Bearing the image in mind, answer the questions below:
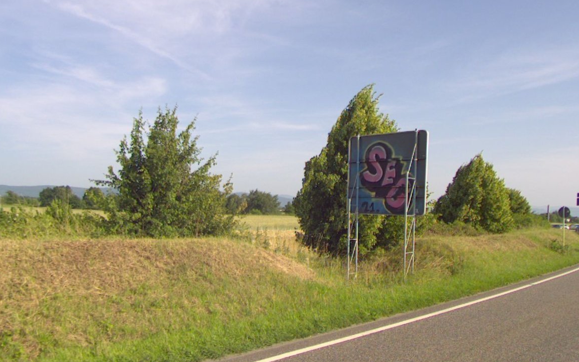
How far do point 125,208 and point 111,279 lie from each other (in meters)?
4.41

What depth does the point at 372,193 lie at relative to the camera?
15457 millimetres

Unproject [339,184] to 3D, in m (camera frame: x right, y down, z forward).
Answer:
(1.83, 0.13, 19.03)

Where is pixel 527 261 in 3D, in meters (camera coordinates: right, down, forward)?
(8.83, 2.95, 19.63)

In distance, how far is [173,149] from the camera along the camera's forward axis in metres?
10.9

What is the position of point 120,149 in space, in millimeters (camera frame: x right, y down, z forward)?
(-4068, -736, 11720)

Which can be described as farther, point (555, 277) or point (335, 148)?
point (335, 148)

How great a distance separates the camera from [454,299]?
10.7 m

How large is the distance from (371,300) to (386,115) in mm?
11619

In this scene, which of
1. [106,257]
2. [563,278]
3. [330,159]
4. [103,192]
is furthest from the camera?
[330,159]

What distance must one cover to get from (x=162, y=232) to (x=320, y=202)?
9.44m

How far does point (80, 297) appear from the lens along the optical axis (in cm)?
618

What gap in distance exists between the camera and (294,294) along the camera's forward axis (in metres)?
8.90

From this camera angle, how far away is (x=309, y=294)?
9.25m

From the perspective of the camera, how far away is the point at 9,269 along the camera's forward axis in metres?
6.07

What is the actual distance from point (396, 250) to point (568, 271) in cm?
565

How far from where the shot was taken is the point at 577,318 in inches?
341

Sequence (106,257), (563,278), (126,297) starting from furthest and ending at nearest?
(563,278) > (106,257) > (126,297)

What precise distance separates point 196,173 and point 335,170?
8957mm

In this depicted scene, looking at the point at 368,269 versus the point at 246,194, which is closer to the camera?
the point at 246,194

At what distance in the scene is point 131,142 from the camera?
11278mm

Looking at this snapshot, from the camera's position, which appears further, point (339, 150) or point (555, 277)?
point (339, 150)

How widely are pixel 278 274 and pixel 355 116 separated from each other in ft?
38.2
